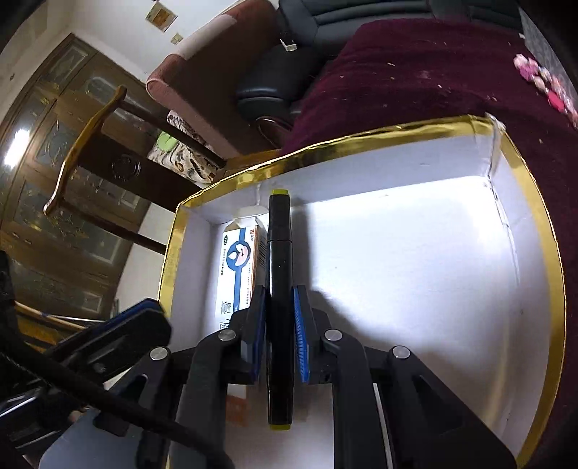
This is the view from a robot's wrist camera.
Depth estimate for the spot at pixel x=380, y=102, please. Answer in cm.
15.6
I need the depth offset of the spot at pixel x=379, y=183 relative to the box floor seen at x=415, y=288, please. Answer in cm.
2.6
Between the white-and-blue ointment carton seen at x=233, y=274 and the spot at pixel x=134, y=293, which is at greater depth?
spot at pixel x=134, y=293
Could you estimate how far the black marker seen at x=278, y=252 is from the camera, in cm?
12.7
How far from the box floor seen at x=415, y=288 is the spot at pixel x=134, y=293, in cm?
242.5
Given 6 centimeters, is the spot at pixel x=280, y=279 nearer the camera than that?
No.
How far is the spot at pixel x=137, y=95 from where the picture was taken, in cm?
193.7
